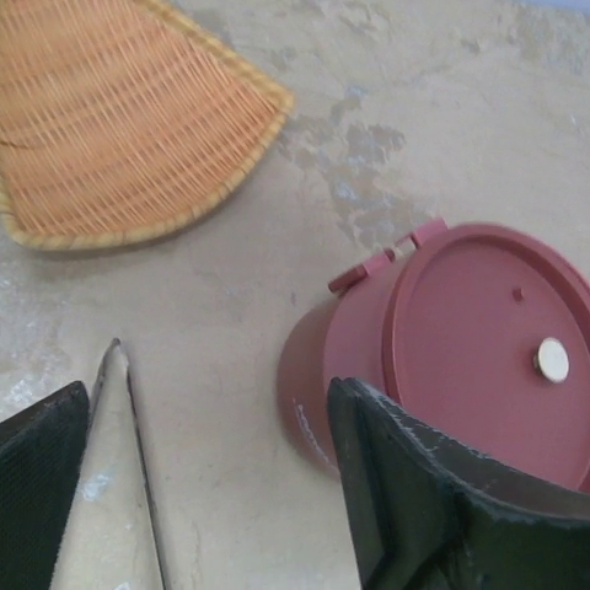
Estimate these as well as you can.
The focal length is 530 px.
Taken left-right from the claw, the red disc lid is located 134 mm right.
The distance between the camera and the red disc lid comes out to 259 mm.
